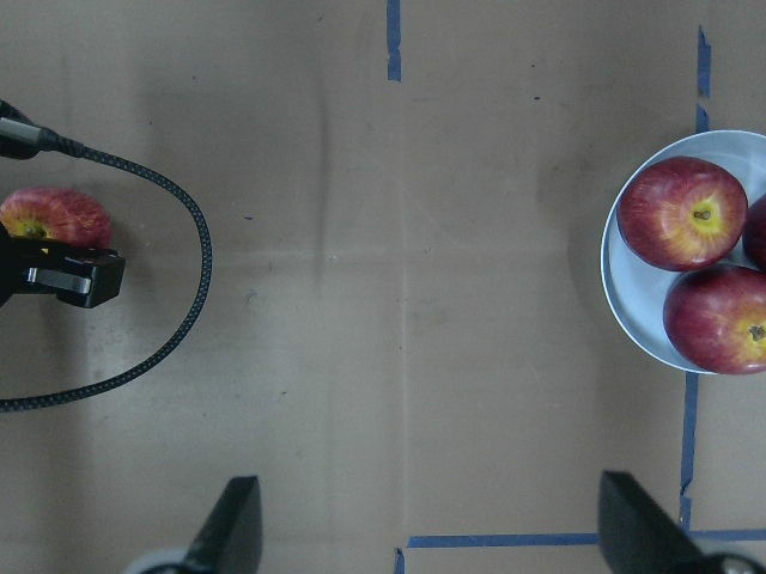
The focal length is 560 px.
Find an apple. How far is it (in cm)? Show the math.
Position in the image: (682, 212)
Opposite edges: (641, 172), (724, 255)
Apparent span = √((724 − 641)² + (255 − 172)²) = 117 px
Actual span ≈ 7.6 cm
Distance from the camera = focal length × actual span ÷ apparent span = 560 × 7.6 ÷ 117 = 36.4 cm
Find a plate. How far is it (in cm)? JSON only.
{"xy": [637, 286], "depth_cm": 42.6}
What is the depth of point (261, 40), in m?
0.416
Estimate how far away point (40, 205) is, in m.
0.368
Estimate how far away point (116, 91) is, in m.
0.420
